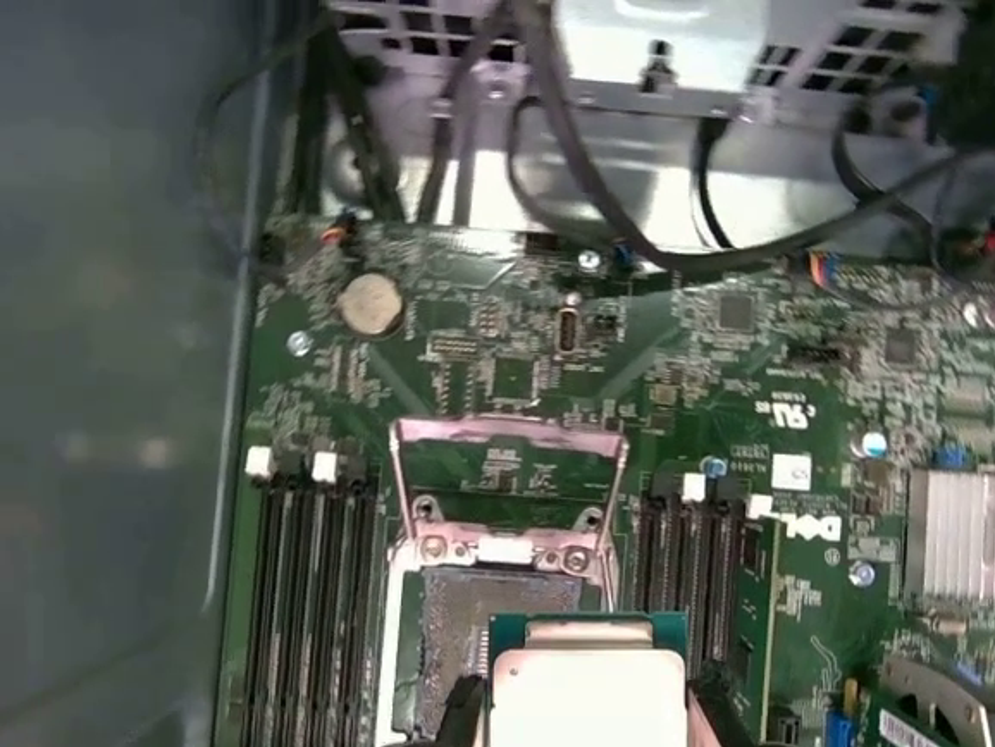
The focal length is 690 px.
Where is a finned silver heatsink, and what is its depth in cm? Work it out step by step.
Location: (982, 536)
Edge pixels: (979, 600), (984, 471)
Size in pixels = sqrt((984 - 979)^2 + (600 - 471)^2) = 129 px
Actual size ≈ 4.3 cm
Distance = focal length * actual size / size in pixels = 690 * 4.3 / 129 = 23.0 cm
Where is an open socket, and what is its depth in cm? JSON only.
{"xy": [470, 627], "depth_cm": 22.3}
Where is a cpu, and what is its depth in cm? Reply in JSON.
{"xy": [586, 732], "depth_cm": 14.5}
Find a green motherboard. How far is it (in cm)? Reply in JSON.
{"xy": [517, 345], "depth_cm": 23.3}
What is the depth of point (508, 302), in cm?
23.3
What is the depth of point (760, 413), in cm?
23.4
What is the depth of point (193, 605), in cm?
20.8
